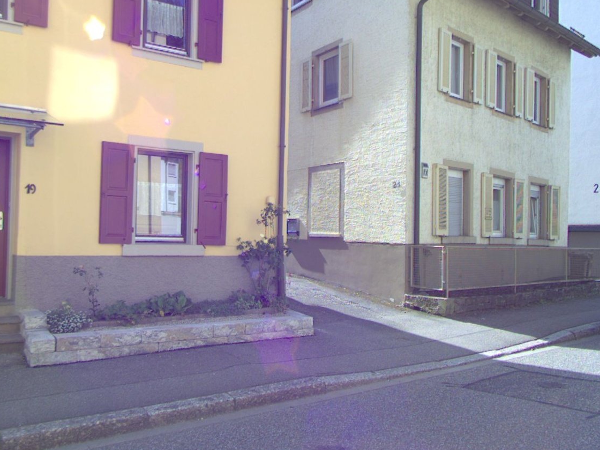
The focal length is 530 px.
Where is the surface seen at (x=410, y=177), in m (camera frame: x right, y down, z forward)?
(2.17, -0.92, 11.04)

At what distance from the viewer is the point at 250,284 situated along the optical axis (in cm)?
851

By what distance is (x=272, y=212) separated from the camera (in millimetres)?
8596

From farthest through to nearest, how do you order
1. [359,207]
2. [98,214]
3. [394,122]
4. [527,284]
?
1. [527,284]
2. [359,207]
3. [394,122]
4. [98,214]

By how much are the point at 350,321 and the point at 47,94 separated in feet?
18.6

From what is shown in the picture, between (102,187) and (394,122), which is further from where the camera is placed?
(394,122)

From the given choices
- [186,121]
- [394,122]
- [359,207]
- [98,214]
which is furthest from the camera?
[359,207]

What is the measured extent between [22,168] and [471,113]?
9938 mm

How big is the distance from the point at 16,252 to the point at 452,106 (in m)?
9.51

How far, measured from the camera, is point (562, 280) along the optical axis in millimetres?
13997

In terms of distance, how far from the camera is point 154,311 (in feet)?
23.3

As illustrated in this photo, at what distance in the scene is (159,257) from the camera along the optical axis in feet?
25.1

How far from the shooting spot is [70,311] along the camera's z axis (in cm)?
653

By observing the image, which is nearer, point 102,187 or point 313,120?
point 102,187

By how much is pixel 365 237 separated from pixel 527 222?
635 centimetres

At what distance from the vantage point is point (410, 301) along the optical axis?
10704 mm

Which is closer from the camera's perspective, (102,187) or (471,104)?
(102,187)

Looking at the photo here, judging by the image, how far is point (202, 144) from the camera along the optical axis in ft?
26.5

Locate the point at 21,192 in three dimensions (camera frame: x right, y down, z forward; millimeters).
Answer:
(-3620, -412, 6454)

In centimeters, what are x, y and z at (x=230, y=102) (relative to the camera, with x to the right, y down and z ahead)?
(-114, -189, 839)

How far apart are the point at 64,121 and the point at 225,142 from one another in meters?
2.53

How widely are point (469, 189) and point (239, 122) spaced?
21.1 ft

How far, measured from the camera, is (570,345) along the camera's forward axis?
8.40 metres
